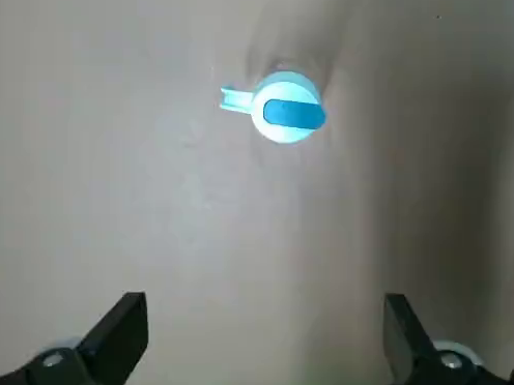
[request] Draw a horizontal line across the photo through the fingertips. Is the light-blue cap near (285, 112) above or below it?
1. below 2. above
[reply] 2. above
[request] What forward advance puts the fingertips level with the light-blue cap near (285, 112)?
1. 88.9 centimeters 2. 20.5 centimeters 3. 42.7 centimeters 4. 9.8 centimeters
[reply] 2. 20.5 centimeters
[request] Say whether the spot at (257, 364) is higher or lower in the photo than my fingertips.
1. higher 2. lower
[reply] 2. lower
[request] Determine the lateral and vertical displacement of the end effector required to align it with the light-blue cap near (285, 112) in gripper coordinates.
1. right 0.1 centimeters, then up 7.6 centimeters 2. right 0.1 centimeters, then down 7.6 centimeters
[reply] 1. right 0.1 centimeters, then up 7.6 centimeters
